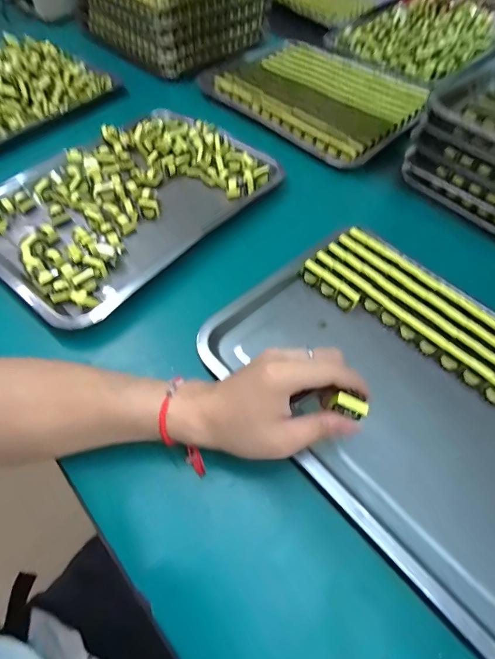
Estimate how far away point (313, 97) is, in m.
0.615
